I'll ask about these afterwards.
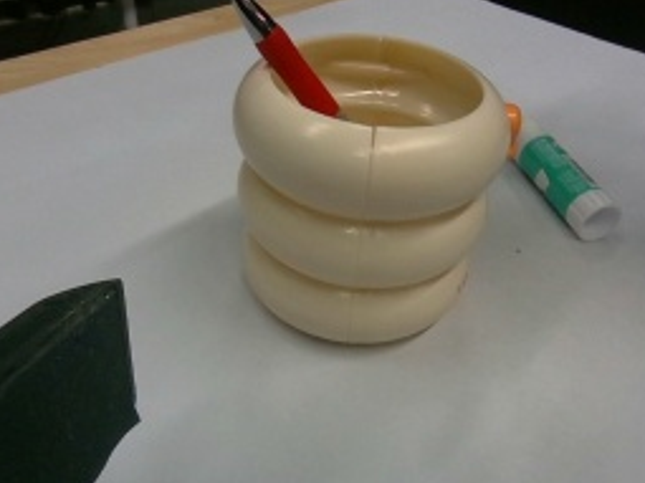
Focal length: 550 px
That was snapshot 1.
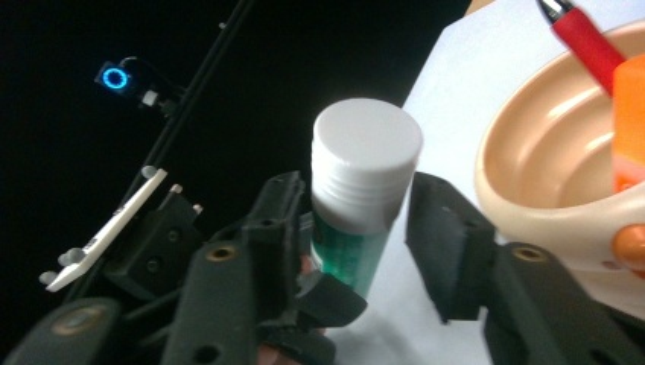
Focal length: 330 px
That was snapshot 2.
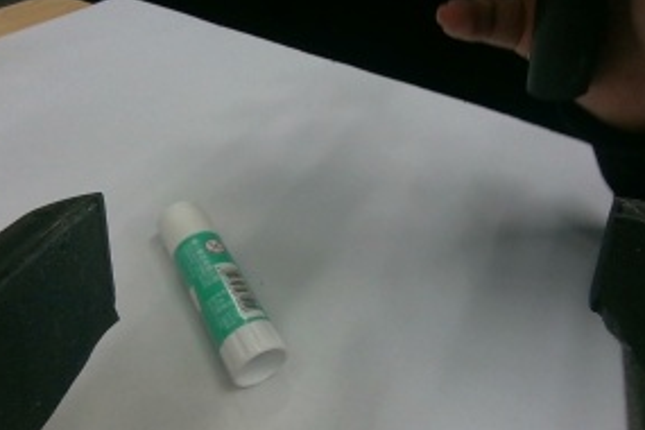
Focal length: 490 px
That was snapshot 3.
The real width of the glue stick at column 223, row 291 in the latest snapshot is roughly 1.0 inches.
